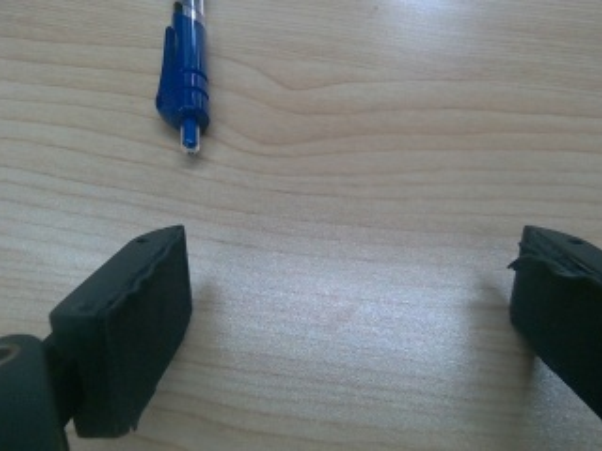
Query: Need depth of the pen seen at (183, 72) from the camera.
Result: 0.131 m
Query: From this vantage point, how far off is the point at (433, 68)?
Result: 0.142 m
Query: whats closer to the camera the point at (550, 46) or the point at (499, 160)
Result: The point at (499, 160)
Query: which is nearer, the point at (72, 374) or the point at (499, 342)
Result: The point at (72, 374)
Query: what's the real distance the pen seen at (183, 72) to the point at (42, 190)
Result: 0.056 m
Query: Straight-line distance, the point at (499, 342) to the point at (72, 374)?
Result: 0.092 m
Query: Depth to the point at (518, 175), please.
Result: 0.122 m
